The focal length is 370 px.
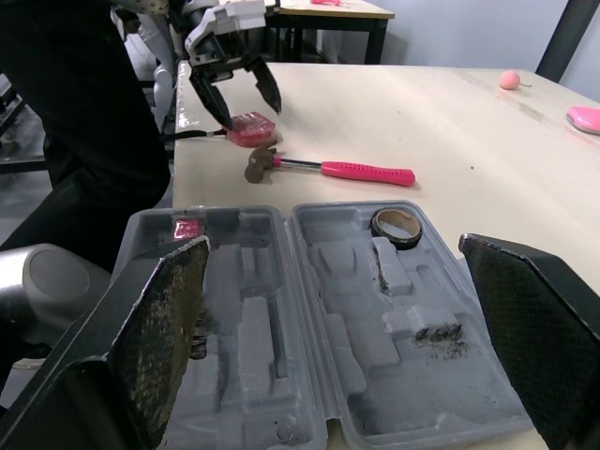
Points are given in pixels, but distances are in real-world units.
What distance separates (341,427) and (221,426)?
62mm

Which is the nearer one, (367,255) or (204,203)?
(367,255)

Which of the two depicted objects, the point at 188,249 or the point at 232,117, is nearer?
the point at 188,249

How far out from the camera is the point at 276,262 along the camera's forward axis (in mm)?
275

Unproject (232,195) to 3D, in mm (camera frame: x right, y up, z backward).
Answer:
(-66, 32, -357)

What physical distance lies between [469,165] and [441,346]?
28.5cm

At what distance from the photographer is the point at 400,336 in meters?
0.232

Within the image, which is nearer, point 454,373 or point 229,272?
point 454,373

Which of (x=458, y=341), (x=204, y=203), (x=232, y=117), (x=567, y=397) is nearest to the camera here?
(x=567, y=397)

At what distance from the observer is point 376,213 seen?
312mm

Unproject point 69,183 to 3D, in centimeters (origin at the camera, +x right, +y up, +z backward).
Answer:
(-45.6, 8.9, -71.4)

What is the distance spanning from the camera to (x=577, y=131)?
0.553 meters

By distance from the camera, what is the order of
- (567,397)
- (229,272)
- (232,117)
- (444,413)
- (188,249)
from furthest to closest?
(232,117)
(229,272)
(444,413)
(188,249)
(567,397)

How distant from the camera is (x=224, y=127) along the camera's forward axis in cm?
43.2

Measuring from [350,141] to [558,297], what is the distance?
0.412 meters

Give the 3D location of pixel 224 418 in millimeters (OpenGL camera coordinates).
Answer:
(-40, -99, -190)

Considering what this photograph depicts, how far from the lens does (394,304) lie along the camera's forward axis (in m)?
0.252

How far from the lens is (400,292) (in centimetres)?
25.8

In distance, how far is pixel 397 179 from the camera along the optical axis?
0.376 m

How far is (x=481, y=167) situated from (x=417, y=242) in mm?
208

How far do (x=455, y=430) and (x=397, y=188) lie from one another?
243mm

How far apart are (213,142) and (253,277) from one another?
0.774ft

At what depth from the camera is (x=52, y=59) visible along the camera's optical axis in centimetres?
54.6
